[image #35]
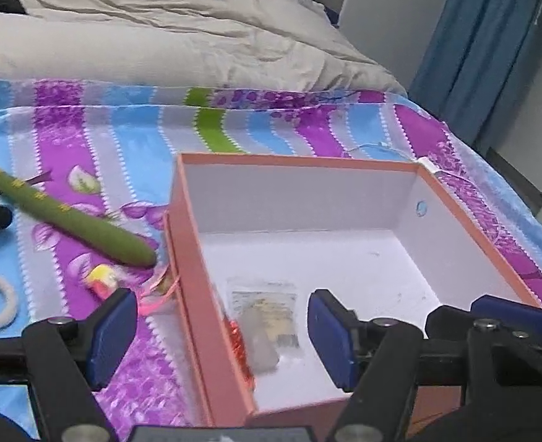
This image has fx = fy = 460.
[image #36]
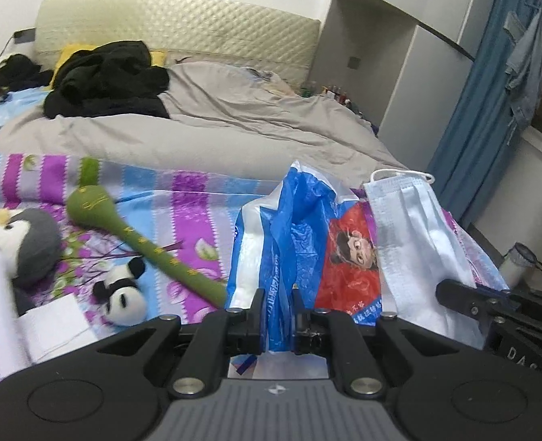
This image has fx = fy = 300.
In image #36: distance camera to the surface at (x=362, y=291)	16.1 cm
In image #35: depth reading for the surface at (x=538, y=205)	207.5 cm
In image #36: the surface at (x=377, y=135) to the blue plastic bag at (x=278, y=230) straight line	197.7 cm
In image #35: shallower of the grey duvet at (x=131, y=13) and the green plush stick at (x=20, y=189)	the green plush stick
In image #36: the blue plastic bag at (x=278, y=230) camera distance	16.6 cm
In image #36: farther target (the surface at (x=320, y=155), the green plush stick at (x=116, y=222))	the surface at (x=320, y=155)
